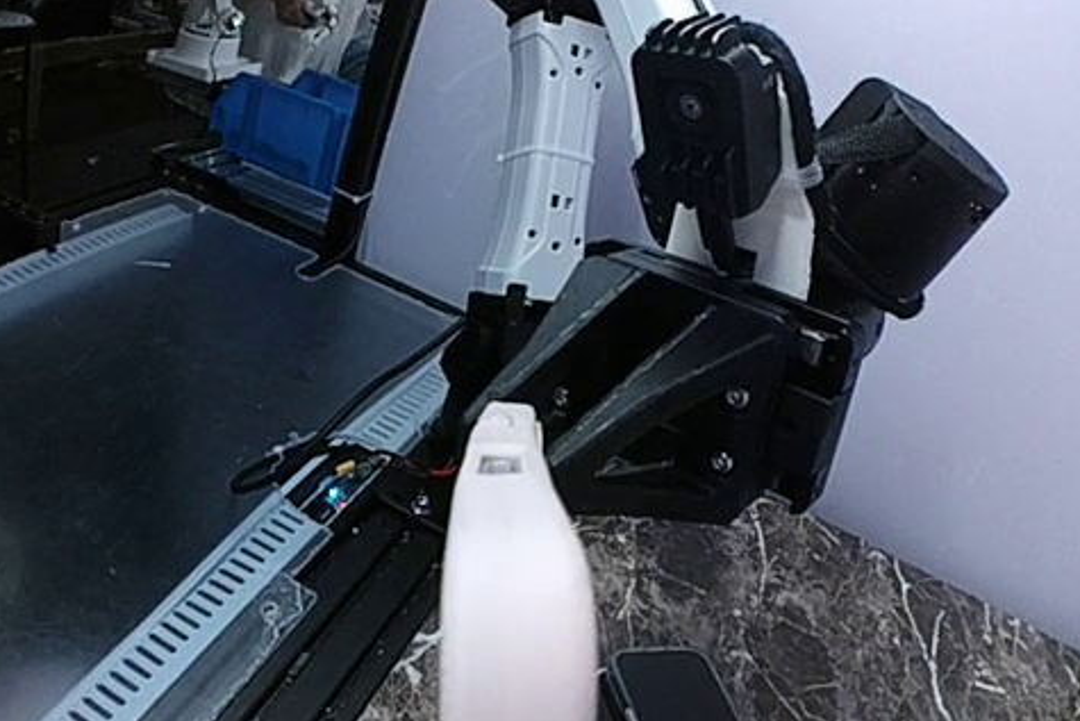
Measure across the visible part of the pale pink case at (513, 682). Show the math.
Real size: about 1.2 cm
Edge pixels: (442, 681), (594, 684)
Size in pixels = sqrt((594 - 442)^2 + (684 - 681)^2) = 152 px
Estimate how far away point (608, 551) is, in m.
0.569
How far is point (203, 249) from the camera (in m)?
0.736
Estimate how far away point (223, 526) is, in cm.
46.4
